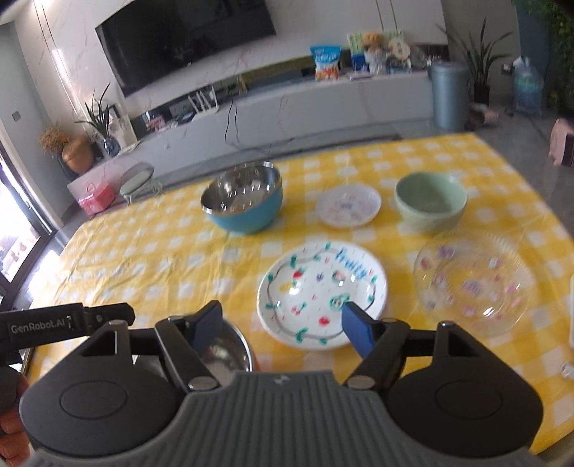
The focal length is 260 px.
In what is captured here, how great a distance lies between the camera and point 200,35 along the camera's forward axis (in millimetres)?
1294

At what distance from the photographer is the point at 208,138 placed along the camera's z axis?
5.458ft

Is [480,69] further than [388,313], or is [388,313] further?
[480,69]

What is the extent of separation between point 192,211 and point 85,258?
1.054 ft

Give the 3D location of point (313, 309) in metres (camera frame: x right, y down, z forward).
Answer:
(0.034, 0.073, 0.286)

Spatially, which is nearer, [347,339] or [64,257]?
[347,339]

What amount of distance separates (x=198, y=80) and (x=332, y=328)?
1.919 meters

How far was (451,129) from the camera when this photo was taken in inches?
50.09

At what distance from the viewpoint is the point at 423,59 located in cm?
129.9

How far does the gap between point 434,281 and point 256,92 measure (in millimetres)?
1765

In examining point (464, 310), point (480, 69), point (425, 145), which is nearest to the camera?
point (464, 310)

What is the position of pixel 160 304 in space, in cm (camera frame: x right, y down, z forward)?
(-17.8, 9.1, 36.0)

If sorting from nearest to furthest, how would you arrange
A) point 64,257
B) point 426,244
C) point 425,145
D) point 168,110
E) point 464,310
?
1. point 464,310
2. point 426,244
3. point 425,145
4. point 64,257
5. point 168,110

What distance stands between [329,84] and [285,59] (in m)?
0.384

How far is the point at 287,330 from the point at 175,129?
175.9 centimetres

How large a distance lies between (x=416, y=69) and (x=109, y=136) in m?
2.343

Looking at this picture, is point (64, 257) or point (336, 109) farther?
point (336, 109)

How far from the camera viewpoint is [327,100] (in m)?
1.452

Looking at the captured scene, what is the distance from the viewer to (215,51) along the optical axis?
1387 millimetres

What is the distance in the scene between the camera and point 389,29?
1251 millimetres

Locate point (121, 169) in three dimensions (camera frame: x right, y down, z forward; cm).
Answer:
(-129.5, -58.6, 183.2)

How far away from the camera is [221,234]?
0.436 meters

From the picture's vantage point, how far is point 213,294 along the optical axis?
1.138ft
